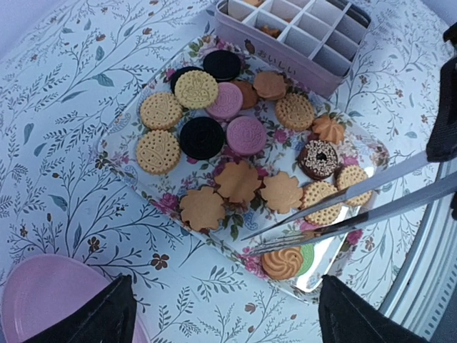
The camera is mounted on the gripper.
**Question:** The flowered tray at (x=360, y=149) never gets reached by a sideways scan starting at the image centre if the scan goes which way, left or right?
**Answer:** left

**Question:** If the pink plate at (x=48, y=286) were shoved to the left across the picture, would it head toward the edge or the middle?
**Answer:** the edge

